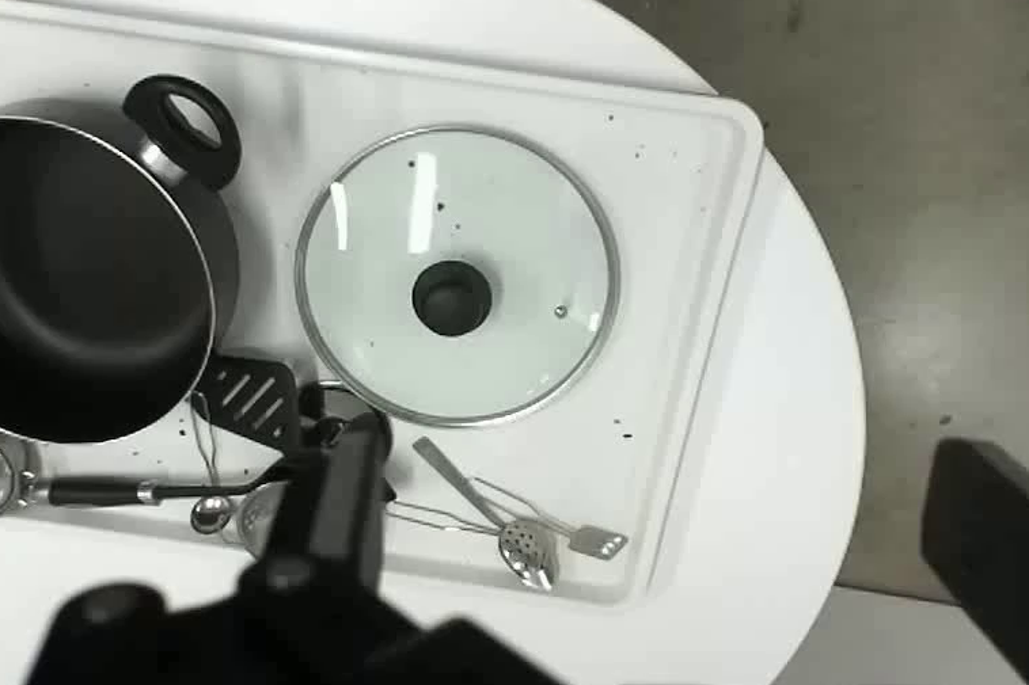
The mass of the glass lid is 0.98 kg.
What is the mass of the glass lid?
0.98 kg
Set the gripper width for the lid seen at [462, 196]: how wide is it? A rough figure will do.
25 cm.
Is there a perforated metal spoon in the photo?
Yes, a perforated metal spoon is present.
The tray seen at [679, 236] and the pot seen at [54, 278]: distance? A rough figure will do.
50 cm.
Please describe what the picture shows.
The picture shows a dark pot, a round glass lid and several kitchen utensils on a white tray, which rests on a white table with a curved edge, with dark gripper parts in the foreground.
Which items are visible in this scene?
The visible items include a dark pot, a glass lid, a black slotted spatula, metal utensils, a white tray, a white table and dark gripper parts.
